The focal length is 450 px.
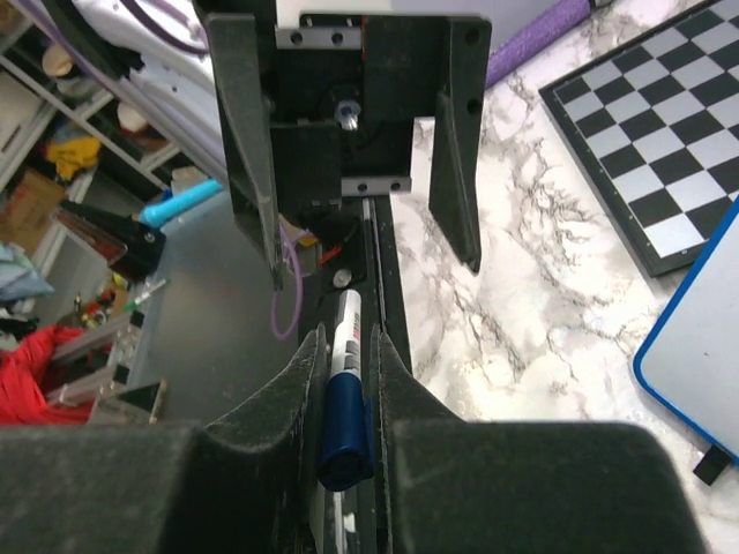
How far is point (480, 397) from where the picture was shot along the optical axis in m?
0.446

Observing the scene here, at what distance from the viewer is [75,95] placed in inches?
87.82

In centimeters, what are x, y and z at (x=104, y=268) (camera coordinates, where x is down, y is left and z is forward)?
(-6.0, 143.2, 240.0)

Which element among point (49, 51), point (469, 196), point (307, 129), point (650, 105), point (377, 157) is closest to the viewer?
point (469, 196)

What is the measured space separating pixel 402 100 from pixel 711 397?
0.291 metres

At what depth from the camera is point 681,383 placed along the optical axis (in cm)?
32.7

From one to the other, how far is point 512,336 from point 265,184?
13.33 inches

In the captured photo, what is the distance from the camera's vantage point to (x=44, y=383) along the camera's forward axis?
0.908 metres

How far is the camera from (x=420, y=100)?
0.237 metres

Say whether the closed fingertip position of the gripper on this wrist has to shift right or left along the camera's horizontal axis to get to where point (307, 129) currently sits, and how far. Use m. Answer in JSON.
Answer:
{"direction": "left", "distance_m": 0.028}

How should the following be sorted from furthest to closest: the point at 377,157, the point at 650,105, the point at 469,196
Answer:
the point at 650,105, the point at 377,157, the point at 469,196

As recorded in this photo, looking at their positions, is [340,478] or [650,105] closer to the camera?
[340,478]

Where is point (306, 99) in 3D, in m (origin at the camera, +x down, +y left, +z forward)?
(-0.096, 0.035, 0.241)

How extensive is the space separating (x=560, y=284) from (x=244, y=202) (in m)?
0.344

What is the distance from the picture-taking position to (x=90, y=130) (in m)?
2.341

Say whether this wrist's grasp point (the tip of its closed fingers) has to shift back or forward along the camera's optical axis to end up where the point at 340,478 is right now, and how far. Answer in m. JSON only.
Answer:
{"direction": "back", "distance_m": 0.049}

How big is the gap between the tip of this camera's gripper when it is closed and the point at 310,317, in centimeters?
48.5

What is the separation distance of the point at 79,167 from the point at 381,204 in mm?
2328

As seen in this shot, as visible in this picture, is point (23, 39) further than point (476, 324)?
Yes

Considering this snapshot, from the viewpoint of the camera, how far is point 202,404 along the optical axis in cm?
65.2

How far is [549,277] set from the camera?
1.550ft

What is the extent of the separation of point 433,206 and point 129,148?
2.730 m

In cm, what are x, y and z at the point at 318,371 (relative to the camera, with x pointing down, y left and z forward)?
(2.1, 1.3, 10.5)

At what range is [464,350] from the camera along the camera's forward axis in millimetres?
482

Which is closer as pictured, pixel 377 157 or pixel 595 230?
pixel 377 157

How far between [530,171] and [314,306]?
0.333 metres

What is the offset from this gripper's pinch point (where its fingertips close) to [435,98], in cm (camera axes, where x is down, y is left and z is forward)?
(-11.4, -3.9, 8.7)
